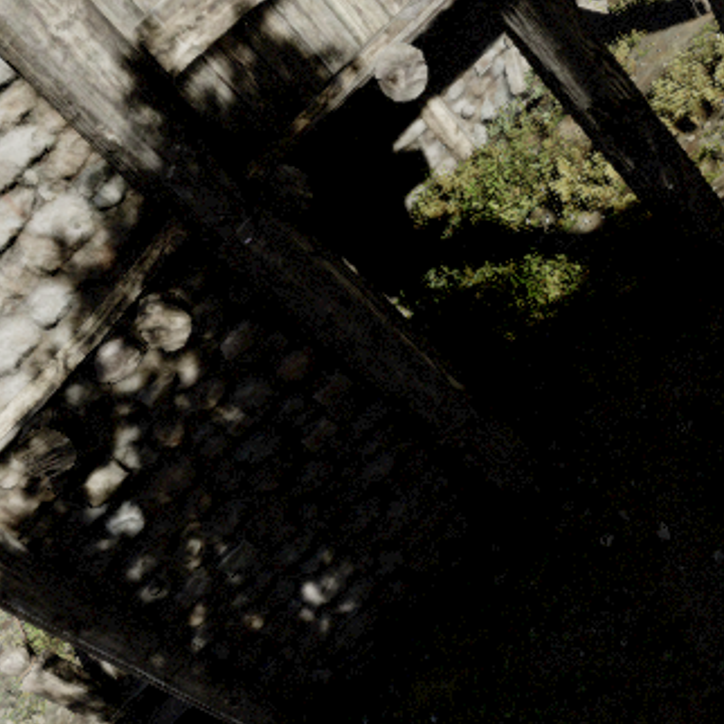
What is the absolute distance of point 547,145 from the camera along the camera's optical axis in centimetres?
792

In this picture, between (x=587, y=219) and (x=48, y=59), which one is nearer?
(x=48, y=59)

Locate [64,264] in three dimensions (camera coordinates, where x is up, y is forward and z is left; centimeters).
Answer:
(56, 414, 169)

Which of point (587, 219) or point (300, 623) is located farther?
point (587, 219)

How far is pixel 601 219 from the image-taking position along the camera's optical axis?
22.0ft

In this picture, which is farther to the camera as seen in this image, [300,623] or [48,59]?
[300,623]

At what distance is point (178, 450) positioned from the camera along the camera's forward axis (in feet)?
15.5

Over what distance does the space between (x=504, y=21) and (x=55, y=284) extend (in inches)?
124

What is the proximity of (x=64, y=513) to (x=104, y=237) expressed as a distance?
1.81 metres

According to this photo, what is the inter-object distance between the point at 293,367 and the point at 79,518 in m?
1.68

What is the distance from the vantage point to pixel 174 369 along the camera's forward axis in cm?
450

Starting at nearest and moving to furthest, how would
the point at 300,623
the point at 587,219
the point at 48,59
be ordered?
the point at 48,59
the point at 300,623
the point at 587,219

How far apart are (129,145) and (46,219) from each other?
65 centimetres

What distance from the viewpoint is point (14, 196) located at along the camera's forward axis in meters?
3.96

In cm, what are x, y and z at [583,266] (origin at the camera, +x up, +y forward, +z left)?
(87, 636, -199)

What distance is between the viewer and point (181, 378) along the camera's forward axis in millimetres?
4529

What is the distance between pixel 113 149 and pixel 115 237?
0.50 meters

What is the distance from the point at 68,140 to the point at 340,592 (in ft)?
11.7

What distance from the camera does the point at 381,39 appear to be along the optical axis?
4.08 metres

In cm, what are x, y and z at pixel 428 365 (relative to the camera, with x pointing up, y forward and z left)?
(-2, 481, -45)

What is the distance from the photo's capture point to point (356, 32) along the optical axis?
4169mm

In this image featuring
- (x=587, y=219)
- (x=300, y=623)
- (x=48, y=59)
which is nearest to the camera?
(x=48, y=59)

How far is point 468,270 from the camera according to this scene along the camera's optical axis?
7693 millimetres
